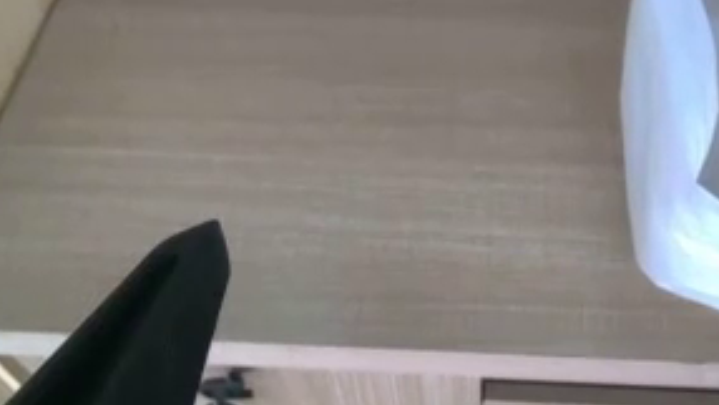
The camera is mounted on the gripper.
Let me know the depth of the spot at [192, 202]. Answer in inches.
The camera is 20.6 in from the spot at [192, 202].
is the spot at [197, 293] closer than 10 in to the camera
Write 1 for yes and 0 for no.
1
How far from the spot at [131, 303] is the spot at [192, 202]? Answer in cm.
Approximately 42.2 cm.
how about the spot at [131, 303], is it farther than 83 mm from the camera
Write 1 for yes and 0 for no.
1
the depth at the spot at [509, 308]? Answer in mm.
I'd estimate 458 mm.
